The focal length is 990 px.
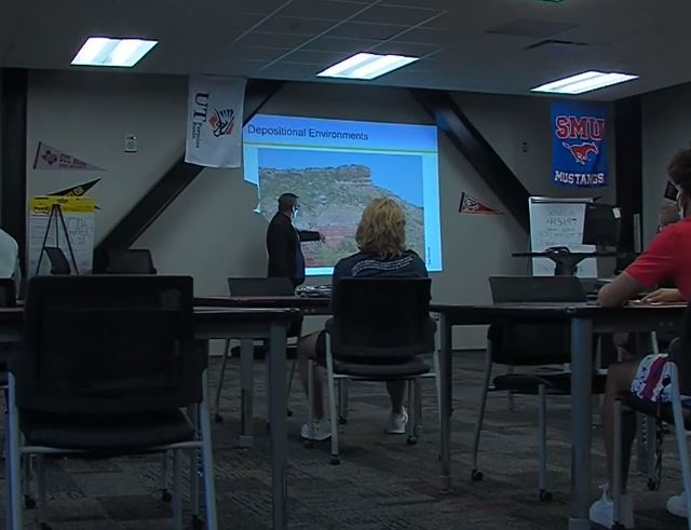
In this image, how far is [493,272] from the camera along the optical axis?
36.3 ft

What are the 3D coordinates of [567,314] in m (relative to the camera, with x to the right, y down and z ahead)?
(0.62, 0.14, 2.75)

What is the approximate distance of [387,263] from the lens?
441cm

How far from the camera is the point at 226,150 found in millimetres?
9523

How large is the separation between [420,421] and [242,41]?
166 inches

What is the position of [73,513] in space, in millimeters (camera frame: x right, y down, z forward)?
(-887, 811, 3238)

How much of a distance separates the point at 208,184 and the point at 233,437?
211 inches

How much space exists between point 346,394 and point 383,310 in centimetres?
156

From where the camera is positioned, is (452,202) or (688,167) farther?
(452,202)

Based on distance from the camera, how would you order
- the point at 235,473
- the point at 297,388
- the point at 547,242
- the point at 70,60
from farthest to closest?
the point at 547,242 → the point at 70,60 → the point at 297,388 → the point at 235,473

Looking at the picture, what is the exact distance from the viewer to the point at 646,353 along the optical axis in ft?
11.3

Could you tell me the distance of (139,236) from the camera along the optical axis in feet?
31.5

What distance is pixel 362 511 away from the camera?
131 inches

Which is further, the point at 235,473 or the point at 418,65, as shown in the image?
the point at 418,65

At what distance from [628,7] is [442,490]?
4.73 meters

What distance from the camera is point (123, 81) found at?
9531 mm

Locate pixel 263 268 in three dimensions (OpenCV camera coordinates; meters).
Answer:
(-0.82, 0.03, 9.95)

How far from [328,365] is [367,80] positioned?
232 inches

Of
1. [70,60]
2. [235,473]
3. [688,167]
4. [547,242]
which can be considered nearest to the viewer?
[688,167]

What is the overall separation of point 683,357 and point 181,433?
1244mm

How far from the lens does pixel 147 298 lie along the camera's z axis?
2273 millimetres

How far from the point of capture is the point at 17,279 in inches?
205
